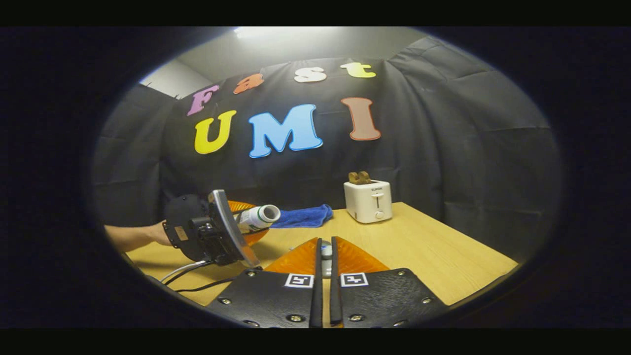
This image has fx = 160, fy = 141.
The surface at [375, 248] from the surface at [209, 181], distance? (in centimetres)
approx. 86.1 cm
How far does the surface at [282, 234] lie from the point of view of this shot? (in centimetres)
approx. 50.3 cm
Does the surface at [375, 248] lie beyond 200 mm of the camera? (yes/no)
yes
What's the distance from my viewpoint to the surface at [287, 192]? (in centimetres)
approx. 74.1 cm
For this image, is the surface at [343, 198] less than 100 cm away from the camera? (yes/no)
yes
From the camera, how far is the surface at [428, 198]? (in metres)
approx. 0.577 m
